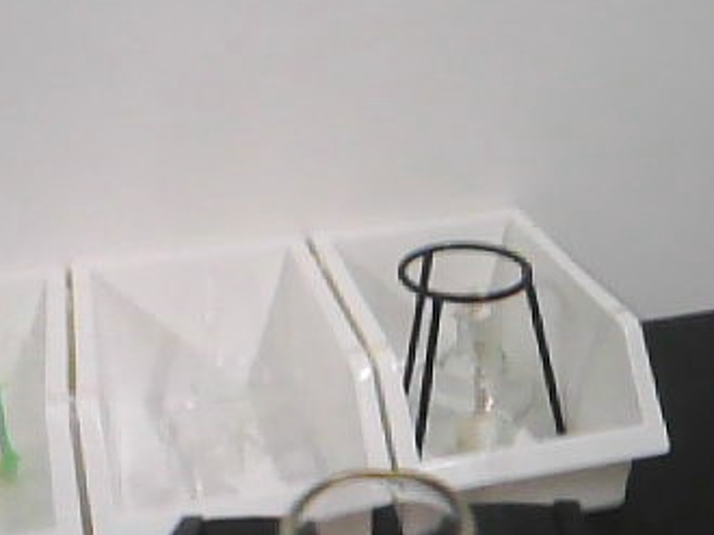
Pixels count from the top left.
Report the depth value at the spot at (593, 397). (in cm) 64.0 centimetres
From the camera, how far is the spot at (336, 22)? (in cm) 68.3 centimetres
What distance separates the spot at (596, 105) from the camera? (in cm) 75.5 centimetres
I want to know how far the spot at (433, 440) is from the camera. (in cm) 66.2 centimetres
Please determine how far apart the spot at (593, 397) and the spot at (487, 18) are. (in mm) 257 millimetres
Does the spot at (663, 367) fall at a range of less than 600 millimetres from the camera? No
